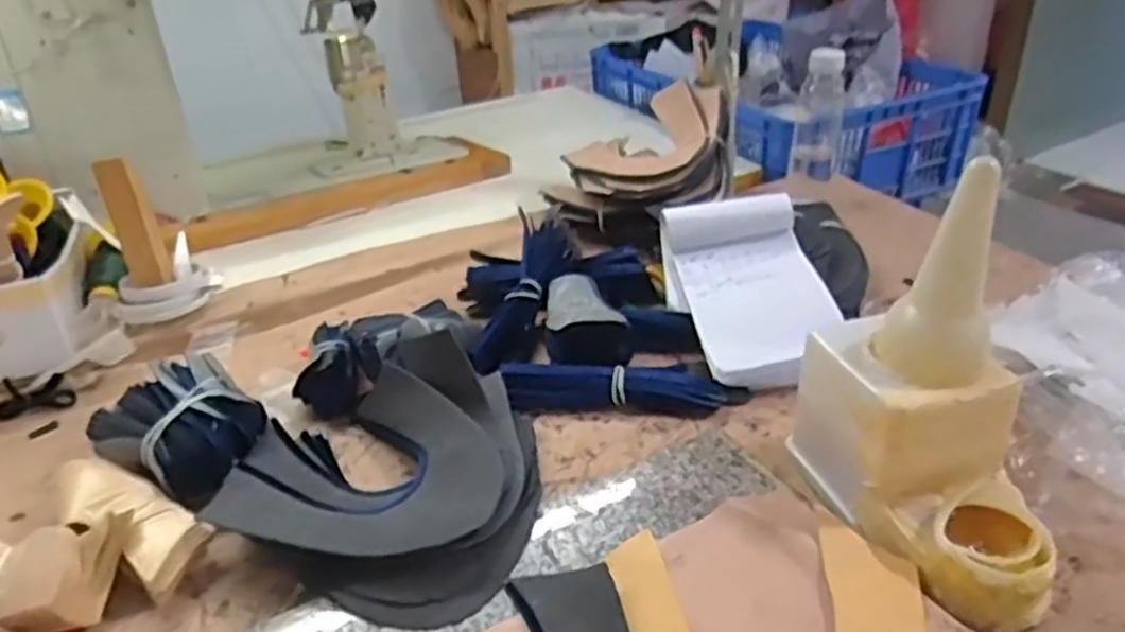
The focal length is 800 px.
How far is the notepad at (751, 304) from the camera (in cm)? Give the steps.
Edges: (752, 195), (752, 390)
Real size ≈ 19.1 cm
Size in the image = 390 − 195 = 195 px
Distance from the camera = focal length × real size / size in the image = 800 × 19.1 / 195 = 78.4 cm
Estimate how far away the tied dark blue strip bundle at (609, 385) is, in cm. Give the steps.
Edges: (507, 390), (748, 391)
Real size ≈ 21.9 cm
Size in the image = √((748 − 507)² + (391 − 390)²) = 241 px
Distance from the camera = focal length × real size / size in the image = 800 × 21.9 / 241 = 72.7 cm
